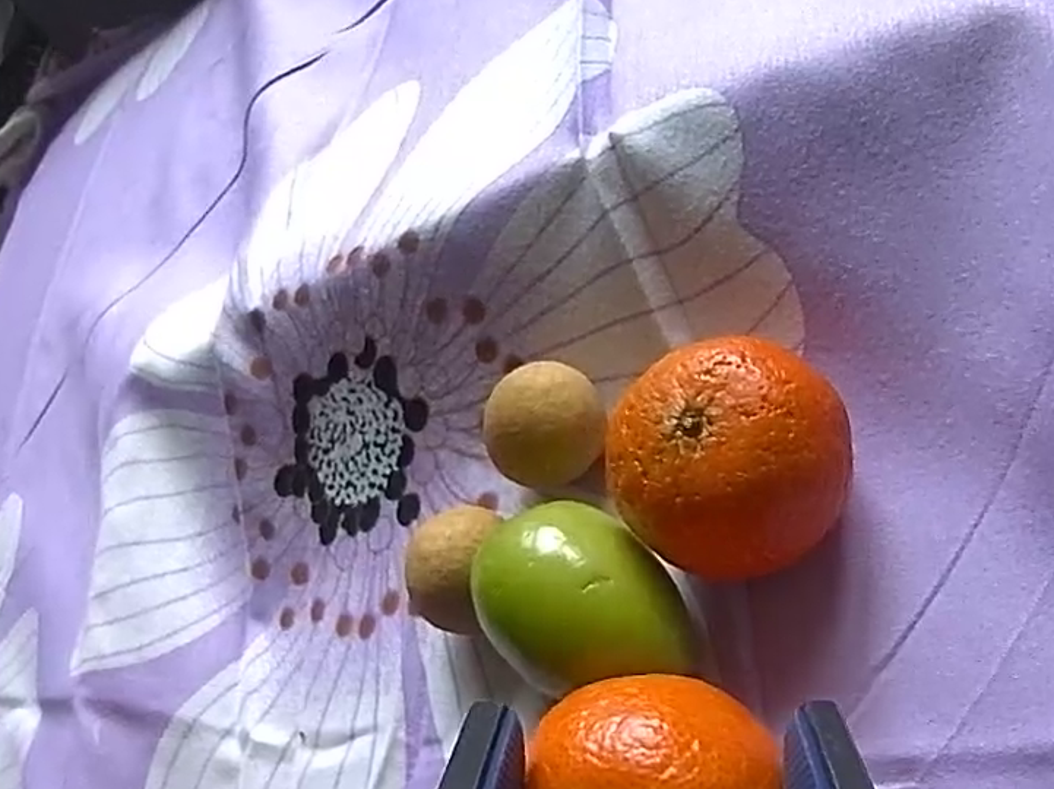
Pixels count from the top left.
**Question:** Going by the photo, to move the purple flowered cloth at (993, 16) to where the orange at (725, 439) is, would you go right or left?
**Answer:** left

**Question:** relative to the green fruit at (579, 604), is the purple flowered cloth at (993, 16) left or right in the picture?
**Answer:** right

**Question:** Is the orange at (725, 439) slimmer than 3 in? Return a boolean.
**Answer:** true

